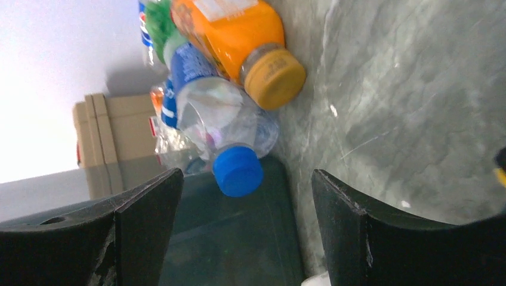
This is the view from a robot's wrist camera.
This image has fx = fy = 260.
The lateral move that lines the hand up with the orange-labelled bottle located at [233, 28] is 1.1 cm to the left.
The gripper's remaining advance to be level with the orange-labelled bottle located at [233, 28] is 8.4 cm.
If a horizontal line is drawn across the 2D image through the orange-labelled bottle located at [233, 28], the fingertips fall below it.
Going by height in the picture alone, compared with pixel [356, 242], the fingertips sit higher.
